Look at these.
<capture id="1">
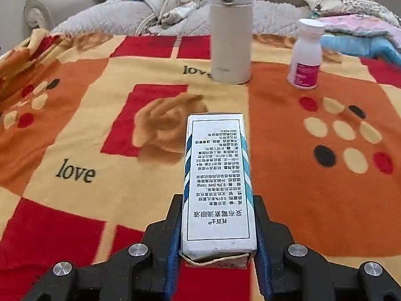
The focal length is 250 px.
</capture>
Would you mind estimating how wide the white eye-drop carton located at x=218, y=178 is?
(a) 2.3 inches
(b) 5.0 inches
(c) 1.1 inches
c
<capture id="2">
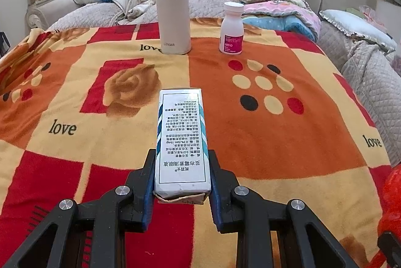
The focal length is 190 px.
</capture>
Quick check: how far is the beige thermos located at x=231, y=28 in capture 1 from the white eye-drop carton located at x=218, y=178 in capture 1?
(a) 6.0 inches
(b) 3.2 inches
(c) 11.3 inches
c
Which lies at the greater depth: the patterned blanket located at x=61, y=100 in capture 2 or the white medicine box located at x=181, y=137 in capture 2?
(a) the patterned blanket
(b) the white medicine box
a
